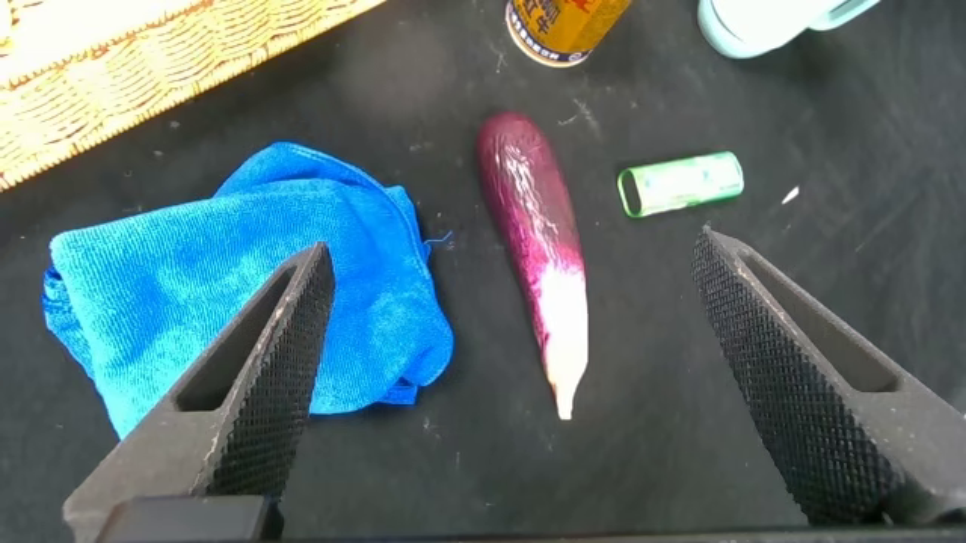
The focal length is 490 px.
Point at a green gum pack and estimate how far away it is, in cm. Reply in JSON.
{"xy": [681, 183], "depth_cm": 31.3}
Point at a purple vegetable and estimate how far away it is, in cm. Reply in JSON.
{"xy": [538, 248], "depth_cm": 25.8}
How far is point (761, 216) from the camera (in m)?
0.343
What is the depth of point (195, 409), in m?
0.074
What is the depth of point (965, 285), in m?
0.380
